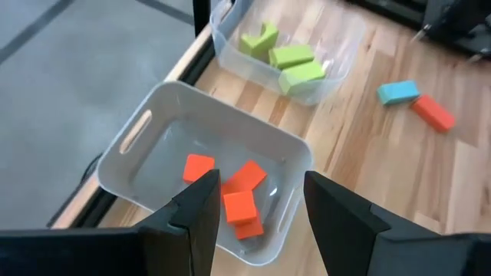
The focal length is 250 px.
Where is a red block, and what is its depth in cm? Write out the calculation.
Position in the image: (426, 107)
Opposite edges: (427, 122), (440, 106)
Apparent size = sqrt((440 - 427)^2 + (122 - 106)^2) = 21 px
Actual size ≈ 3.3 cm
Depth = focal length * actual size / apparent size = 250 * 3.3 / 21 = 39.3 cm
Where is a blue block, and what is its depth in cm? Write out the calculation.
Position in the image: (397, 92)
Opposite edges: (378, 95), (416, 89)
Apparent size = sqrt((416 - 378)^2 + (95 - 89)^2) = 38 px
Actual size ≈ 6.3 cm
Depth = focal length * actual size / apparent size = 250 * 6.3 / 38 = 41.4 cm
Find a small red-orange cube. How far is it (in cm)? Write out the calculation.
Position in the image: (241, 211)
Opposite edges: (225, 210), (255, 205)
Apparent size = sqrt((255 - 225)^2 + (210 - 205)^2) = 30 px
Actual size ≈ 3.1 cm
Depth = focal length * actual size / apparent size = 250 * 3.1 / 30 = 25.8 cm
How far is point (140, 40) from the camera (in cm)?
146.3
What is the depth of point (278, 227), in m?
0.276
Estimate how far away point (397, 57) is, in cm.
44.1
